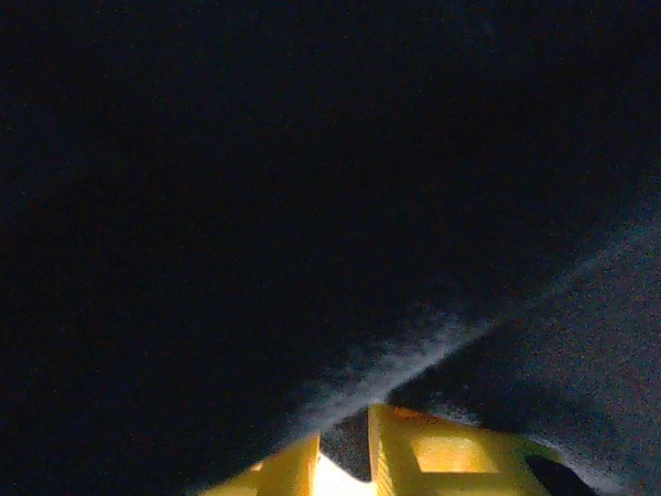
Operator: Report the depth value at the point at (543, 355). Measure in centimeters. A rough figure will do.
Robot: 6 cm
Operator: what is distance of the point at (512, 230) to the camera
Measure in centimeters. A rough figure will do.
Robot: 5 cm
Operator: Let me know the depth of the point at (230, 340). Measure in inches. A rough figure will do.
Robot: 2 in
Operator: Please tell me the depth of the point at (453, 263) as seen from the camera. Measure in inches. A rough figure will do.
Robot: 2 in
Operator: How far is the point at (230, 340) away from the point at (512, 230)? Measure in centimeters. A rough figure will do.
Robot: 4 cm
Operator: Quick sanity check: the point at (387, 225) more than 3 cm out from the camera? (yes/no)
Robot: yes
